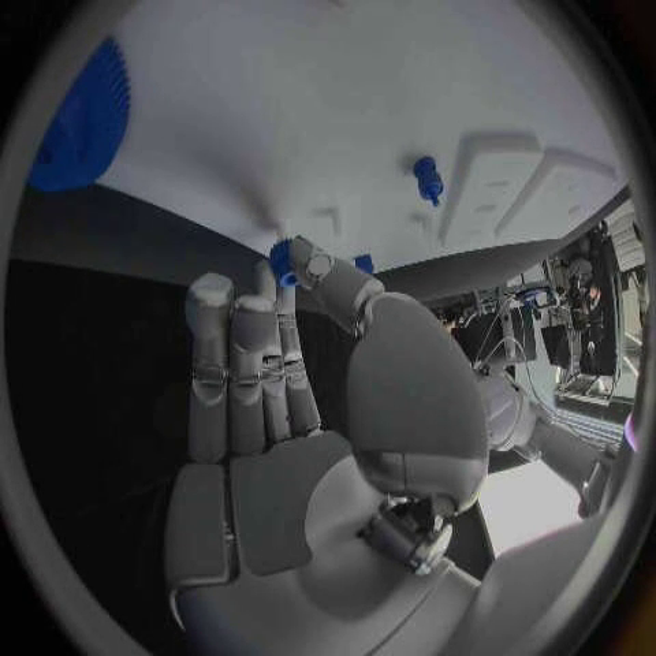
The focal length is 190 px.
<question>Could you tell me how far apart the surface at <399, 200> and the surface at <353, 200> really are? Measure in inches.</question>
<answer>1.3 inches.</answer>
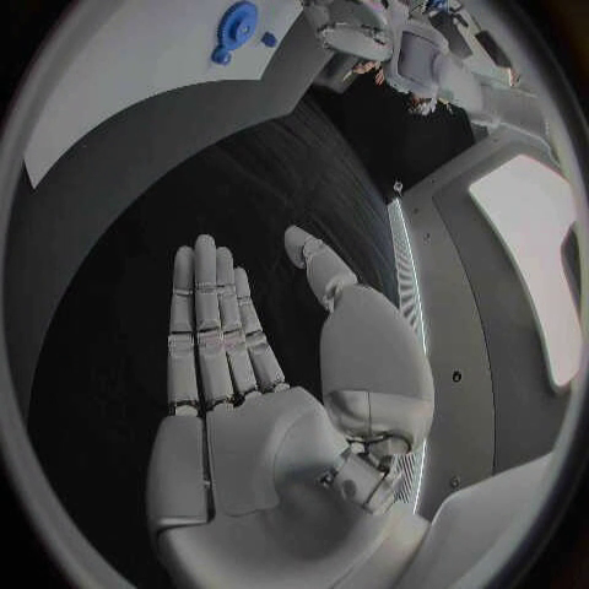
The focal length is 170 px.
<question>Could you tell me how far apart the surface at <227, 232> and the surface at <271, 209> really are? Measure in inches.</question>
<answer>10.6 inches.</answer>
